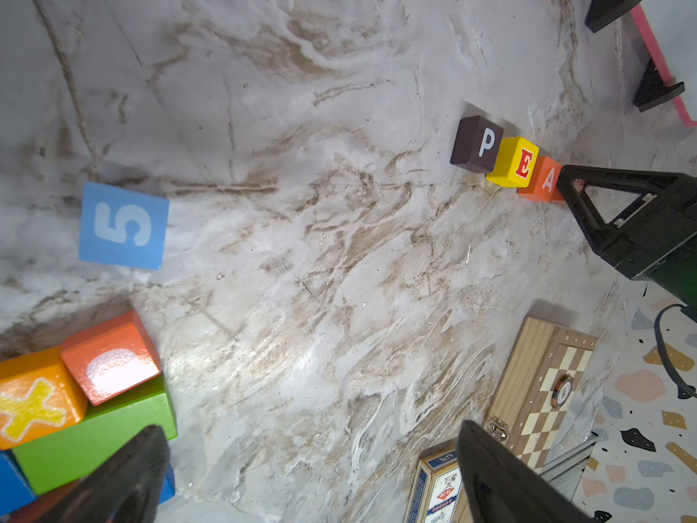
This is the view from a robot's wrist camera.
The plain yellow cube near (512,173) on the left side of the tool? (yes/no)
No.
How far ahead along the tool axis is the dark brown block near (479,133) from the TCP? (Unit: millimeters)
The approach-axis offset between the TCP and the dark brown block near (479,133) is 156 mm.
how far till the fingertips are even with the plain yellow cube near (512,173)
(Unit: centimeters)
The remaining forward travel before the fingers are even with the plain yellow cube near (512,173) is 16.5 cm.
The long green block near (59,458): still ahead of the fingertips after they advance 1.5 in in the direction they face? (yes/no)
No.
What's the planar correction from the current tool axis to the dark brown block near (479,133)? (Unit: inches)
To line the gripper up with the dark brown block near (479,133) in its own frame, it should move 4.5 in right and 3.0 in up.
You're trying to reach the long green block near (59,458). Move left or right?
To reach the long green block near (59,458), the hand has to go left.
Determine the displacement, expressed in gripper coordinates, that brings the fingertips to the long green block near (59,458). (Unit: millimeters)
The fingertips will meet the long green block near (59,458) after a gripper-frame move of 111 mm left, 39 mm down and 19 mm forward.
